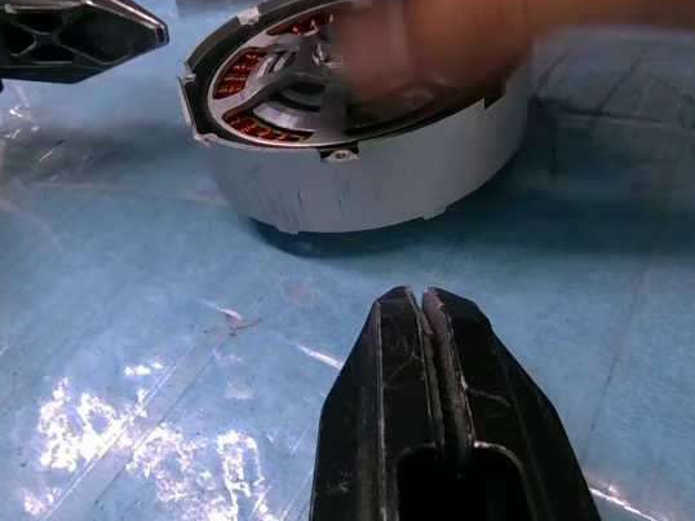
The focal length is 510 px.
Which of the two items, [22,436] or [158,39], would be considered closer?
[22,436]

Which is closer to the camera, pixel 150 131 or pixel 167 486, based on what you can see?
pixel 167 486

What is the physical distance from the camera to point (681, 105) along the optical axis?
144 millimetres

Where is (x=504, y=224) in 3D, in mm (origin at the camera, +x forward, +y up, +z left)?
(129, 9, -40)

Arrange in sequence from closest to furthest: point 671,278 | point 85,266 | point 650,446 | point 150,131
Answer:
1. point 650,446
2. point 671,278
3. point 85,266
4. point 150,131

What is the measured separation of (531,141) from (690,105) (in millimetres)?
46

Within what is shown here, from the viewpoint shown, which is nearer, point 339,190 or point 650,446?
point 650,446

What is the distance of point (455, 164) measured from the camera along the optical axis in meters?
0.12

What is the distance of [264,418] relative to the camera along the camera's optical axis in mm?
109

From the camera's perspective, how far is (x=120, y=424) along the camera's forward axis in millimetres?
115

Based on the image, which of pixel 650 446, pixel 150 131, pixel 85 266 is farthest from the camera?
pixel 150 131

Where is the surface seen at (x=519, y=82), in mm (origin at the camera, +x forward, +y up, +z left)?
(122, 43, -42)

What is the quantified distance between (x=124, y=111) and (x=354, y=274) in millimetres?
141

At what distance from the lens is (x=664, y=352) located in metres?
0.10

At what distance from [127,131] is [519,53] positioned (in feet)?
0.52

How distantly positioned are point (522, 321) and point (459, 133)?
4.4 centimetres

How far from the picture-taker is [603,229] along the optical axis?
0.12 metres

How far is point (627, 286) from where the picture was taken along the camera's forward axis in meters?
0.11

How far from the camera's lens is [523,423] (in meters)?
0.06

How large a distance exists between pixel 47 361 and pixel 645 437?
13.7cm

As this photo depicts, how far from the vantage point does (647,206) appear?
0.404 ft

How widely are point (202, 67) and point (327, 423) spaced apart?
120mm

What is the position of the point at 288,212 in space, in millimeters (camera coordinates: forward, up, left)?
(128, 12, 15)
